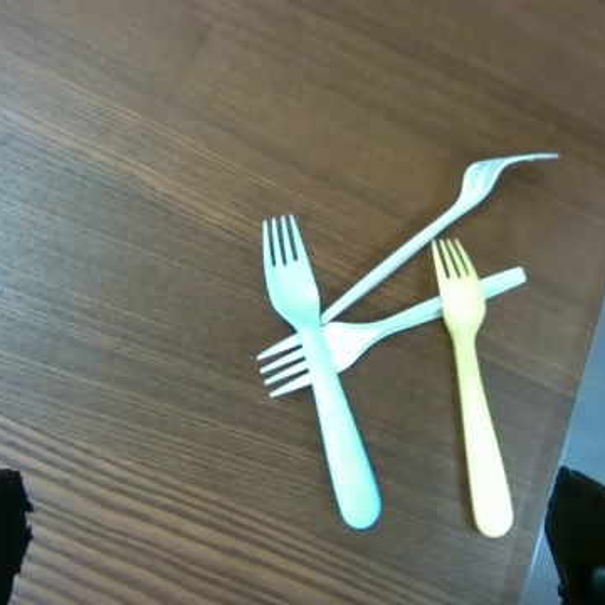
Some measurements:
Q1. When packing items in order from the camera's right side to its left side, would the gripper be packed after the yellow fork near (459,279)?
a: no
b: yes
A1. b

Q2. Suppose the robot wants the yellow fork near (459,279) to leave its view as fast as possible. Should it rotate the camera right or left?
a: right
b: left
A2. b

